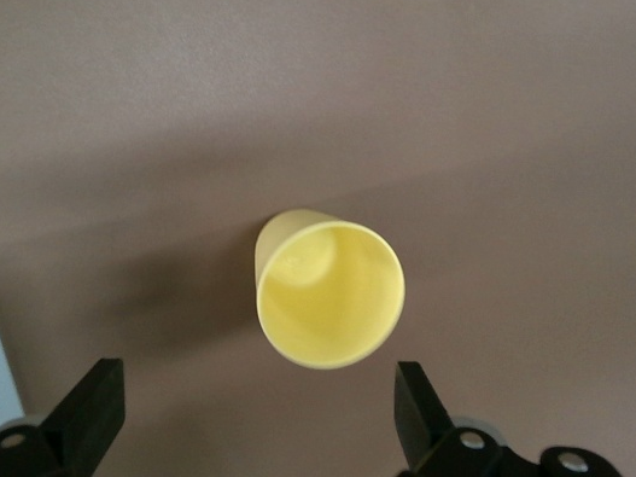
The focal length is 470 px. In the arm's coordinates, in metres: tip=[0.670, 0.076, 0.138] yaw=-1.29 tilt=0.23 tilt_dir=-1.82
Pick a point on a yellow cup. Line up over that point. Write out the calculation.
Yellow cup: pixel (328, 290)
Spot straight below the gripper: (228, 242)
Gap right in the image ≈ 0.062 m
Gap up in the image ≈ -0.033 m
Image right, in the arm's axes = (cos(yaw), sin(yaw)) = (cos(-1.29), sin(-1.29)) = (0.277, -0.961)
Image up, in the arm's axes = (-sin(yaw), cos(yaw)) = (0.961, 0.277)
Move = gap right × image right + gap up × image up = 0.062 × (0.277, -0.961) + (-0.033) × (0.961, 0.277) = (-0.015, -0.069) m
New position = tip + move = (0.670, 0.076) + (-0.015, -0.069) = (0.655, 0.007) m
Length of the move = √((-0.015)² + (-0.069)²) = 0.071 m
Lined up before the move (within 0.02 m)? 0.071 ≥ 0.02, so no
